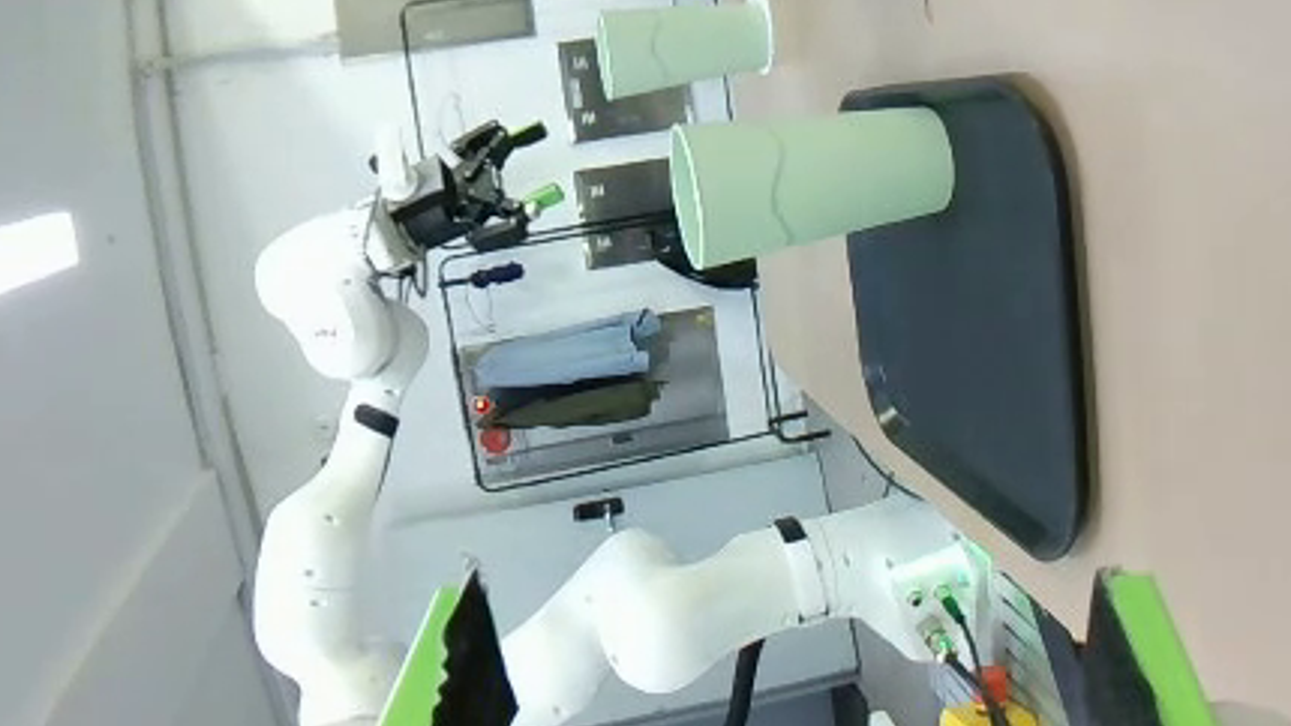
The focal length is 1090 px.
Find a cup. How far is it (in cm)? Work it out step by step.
Pixel: (761, 187)
Edges: (803, 121), (823, 239)
Span in the image = sqrt((823 - 803)^2 + (239 - 121)^2) = 120 px
Physical span ≈ 7.0 cm
Distance from the camera = focal length * physical span / span in the image = 1090 * 7.0 / 120 = 63.6 cm
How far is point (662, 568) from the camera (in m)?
1.051
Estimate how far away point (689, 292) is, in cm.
449.5
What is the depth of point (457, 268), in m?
4.211
